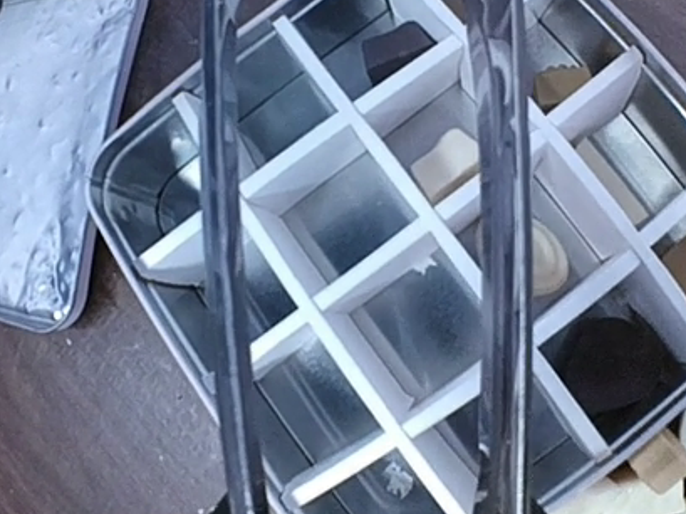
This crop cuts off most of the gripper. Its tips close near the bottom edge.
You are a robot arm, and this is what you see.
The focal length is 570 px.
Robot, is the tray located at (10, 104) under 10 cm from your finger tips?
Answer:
no
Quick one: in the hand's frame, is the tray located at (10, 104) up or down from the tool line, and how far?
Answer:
up by 3.1 cm
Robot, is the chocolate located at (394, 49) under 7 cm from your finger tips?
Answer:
no
